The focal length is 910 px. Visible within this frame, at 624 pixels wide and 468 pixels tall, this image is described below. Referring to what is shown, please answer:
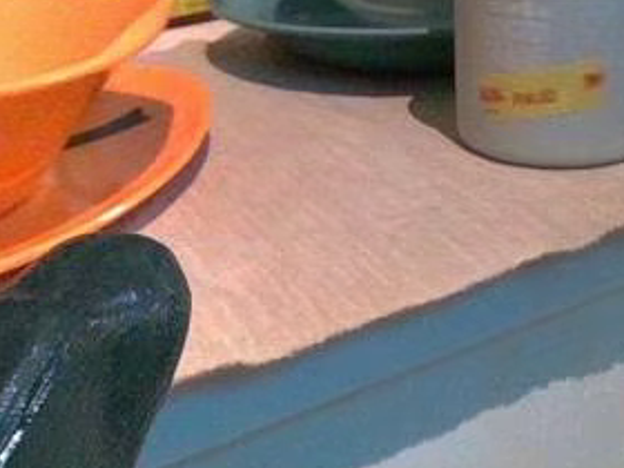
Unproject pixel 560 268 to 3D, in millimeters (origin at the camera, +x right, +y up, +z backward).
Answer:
(76, -11, -275)

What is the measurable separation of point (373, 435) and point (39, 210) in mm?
132

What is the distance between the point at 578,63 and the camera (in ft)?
0.981

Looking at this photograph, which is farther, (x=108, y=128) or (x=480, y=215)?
(x=108, y=128)

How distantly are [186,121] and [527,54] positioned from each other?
13.6 cm

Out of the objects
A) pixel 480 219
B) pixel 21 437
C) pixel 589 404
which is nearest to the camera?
pixel 21 437

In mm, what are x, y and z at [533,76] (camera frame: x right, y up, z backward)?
(76, 53, -304)

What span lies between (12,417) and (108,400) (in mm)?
16

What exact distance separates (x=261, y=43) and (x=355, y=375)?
30.1 cm

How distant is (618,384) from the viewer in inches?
14.05

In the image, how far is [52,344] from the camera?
0.074 meters

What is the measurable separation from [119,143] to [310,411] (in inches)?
5.53

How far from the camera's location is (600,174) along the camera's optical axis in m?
0.314

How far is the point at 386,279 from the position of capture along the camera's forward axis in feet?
0.848

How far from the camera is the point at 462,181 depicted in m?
0.317

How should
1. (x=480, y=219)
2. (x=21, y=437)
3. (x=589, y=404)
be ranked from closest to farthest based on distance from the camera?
(x=21, y=437), (x=480, y=219), (x=589, y=404)

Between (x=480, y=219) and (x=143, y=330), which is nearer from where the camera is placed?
(x=143, y=330)

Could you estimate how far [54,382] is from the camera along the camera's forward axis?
0.072 meters

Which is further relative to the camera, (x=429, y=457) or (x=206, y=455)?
(x=429, y=457)

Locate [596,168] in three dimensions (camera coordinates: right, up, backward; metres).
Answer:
(0.102, 0.023, -0.319)

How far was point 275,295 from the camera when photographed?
0.254m

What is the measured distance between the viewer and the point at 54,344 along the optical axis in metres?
0.074
